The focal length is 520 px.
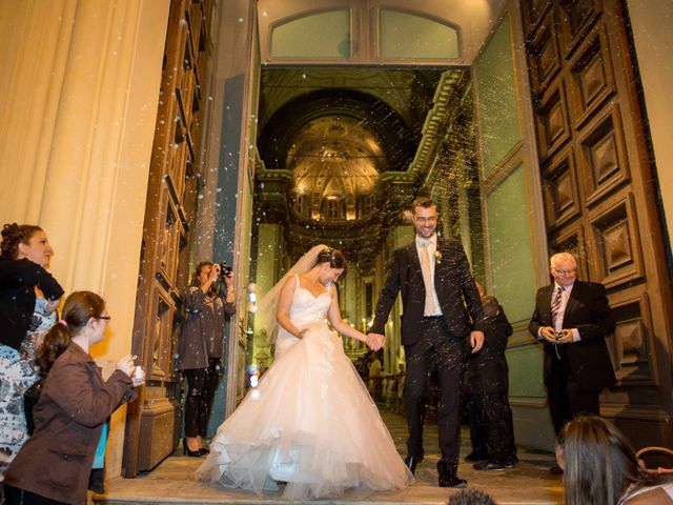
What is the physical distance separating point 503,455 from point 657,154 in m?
2.32

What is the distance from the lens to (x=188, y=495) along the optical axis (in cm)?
258

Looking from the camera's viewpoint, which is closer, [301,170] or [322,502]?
[322,502]

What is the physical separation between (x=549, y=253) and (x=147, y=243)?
3.44 m

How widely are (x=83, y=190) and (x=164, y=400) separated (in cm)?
174

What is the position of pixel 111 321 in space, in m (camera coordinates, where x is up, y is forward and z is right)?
(-0.38, 2.83, -1.22)

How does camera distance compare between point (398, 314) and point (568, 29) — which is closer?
point (568, 29)

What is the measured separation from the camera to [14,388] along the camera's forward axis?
225 cm

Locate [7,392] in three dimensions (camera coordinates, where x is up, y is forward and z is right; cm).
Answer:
(-60, 223, -141)

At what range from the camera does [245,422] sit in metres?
2.96

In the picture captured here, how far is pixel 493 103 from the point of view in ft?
18.7

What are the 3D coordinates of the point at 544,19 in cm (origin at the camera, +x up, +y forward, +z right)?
(223, 497, 199)

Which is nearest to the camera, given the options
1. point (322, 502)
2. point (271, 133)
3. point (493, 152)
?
point (322, 502)

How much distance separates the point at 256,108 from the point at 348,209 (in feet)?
60.9

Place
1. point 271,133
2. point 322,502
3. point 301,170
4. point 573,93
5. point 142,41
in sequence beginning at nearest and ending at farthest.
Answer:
point 322,502 < point 142,41 < point 573,93 < point 271,133 < point 301,170

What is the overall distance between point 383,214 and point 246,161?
48.7 ft

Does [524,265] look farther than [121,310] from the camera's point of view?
Yes

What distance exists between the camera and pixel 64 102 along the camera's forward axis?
281 cm

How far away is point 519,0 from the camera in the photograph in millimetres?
5375

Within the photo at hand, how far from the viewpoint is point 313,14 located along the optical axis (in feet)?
20.8

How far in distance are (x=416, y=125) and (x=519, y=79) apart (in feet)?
32.6

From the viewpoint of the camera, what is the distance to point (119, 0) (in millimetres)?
3016

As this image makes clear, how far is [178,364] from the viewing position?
4.21 meters
